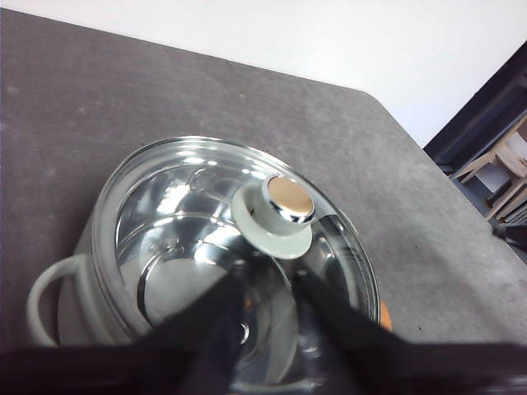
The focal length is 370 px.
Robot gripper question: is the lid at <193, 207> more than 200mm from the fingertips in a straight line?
yep

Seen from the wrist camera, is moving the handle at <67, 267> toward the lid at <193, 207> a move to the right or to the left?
right

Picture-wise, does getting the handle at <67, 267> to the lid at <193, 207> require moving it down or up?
up

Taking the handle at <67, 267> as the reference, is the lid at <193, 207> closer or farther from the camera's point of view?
farther

